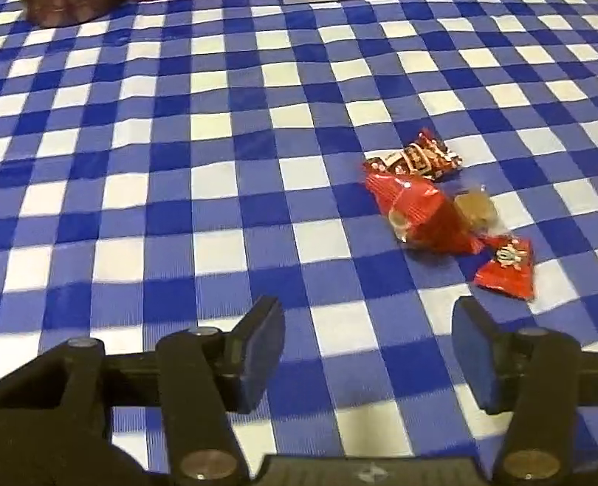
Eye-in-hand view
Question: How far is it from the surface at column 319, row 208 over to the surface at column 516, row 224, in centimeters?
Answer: Close to 11 centimeters.

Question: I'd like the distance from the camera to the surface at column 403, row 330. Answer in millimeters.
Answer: The surface at column 403, row 330 sits about 261 millimeters away.

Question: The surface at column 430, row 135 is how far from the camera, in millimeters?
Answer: Somewhere near 342 millimeters.

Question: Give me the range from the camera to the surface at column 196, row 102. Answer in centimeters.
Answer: About 38 centimeters from the camera.

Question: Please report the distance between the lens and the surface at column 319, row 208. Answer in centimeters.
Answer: Somewhere near 31 centimeters.

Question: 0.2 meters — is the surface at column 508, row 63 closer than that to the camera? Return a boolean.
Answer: false

